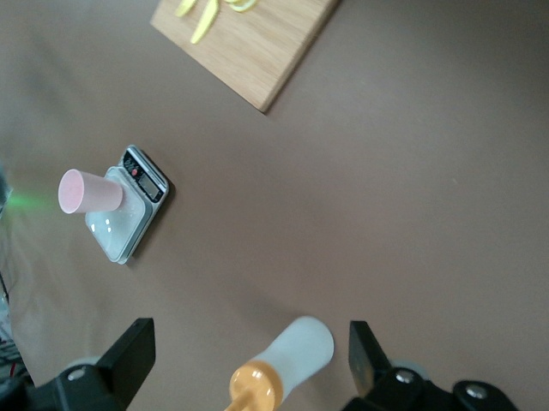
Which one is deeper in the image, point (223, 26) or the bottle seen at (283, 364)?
Point (223, 26)

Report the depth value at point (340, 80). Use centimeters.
46.0 centimeters

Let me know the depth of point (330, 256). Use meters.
0.455 meters

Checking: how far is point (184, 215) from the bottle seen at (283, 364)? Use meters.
0.334 meters

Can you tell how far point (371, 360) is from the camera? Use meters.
0.115 meters

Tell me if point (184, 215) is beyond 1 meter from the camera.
Nope

